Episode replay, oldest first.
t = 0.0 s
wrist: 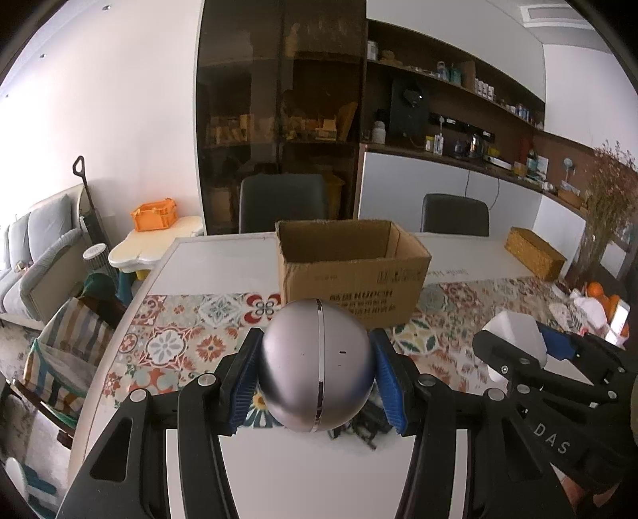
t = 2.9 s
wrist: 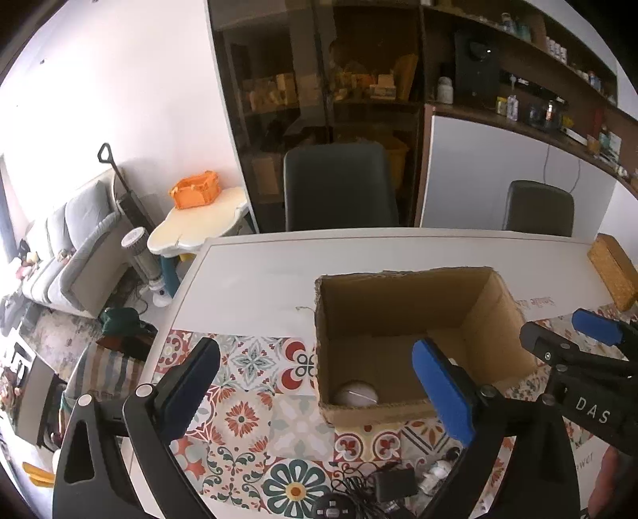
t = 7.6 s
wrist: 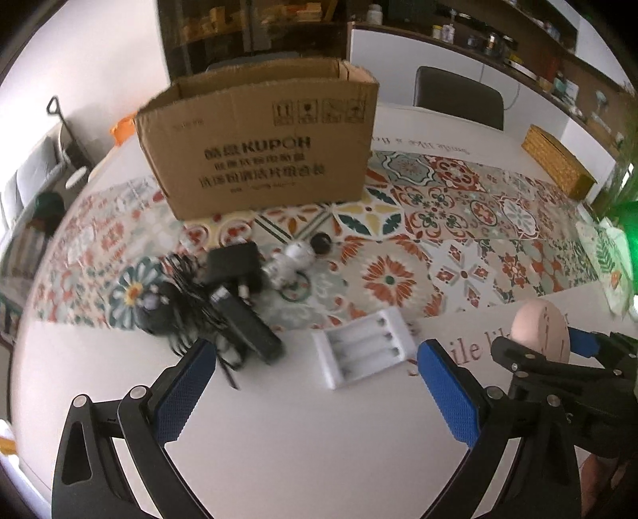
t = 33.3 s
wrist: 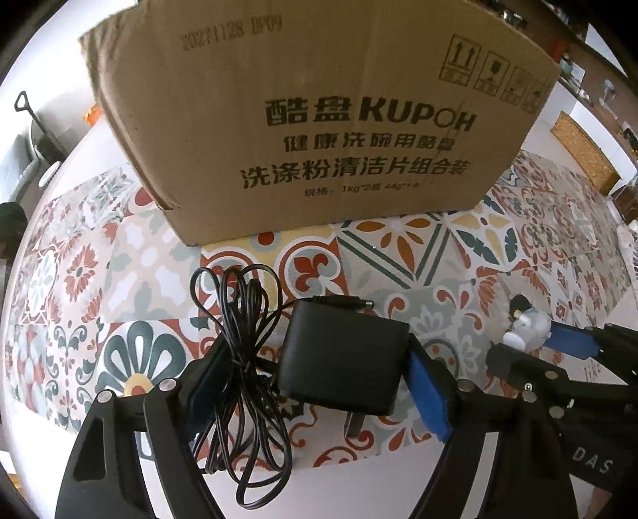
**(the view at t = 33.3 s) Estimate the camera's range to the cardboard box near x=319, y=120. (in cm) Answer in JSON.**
{"result_cm": 8.8}

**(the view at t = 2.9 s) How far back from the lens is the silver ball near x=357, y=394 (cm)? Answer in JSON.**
{"result_cm": 28.6}

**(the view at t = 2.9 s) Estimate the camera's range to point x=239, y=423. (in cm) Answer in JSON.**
{"result_cm": 30.1}

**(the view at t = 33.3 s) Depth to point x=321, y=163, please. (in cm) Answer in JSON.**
{"result_cm": 11.1}

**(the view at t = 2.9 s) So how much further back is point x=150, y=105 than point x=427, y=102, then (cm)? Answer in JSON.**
{"result_cm": 27.7}

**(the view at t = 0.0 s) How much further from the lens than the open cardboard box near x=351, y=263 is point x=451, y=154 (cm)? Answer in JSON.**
{"result_cm": 97.4}

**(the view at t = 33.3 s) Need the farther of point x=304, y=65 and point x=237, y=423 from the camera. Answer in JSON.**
{"result": "point x=237, y=423"}

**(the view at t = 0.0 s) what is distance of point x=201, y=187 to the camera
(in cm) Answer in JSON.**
{"result_cm": 116.0}

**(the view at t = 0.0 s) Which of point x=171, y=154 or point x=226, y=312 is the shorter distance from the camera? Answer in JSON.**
{"result": "point x=226, y=312"}

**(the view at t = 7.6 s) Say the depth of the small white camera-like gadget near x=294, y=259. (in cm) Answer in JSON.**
{"result_cm": 21.7}

